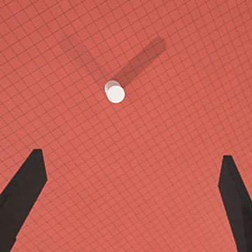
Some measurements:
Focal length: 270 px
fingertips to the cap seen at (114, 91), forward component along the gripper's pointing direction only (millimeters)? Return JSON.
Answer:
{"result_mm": 118}
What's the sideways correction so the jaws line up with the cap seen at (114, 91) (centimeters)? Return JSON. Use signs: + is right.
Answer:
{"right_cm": -2.6}
